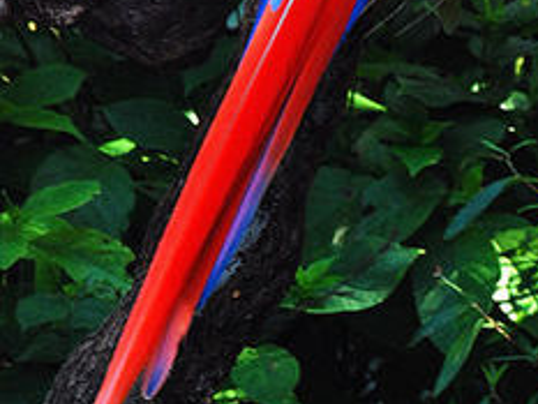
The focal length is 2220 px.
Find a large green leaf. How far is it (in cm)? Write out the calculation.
Position in the image: (456, 294)
Edges: (437, 393), (474, 225)
Size in the image = √((474 − 437)² + (393 − 225)²) = 172 px
Actual size ≈ 15.0 cm
Distance = focal length × actual size ÷ size in the image = 2220 × 15.0 ÷ 172 = 193.6 cm
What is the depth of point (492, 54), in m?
2.14
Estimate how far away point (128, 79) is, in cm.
218.3
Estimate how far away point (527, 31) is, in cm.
220.8
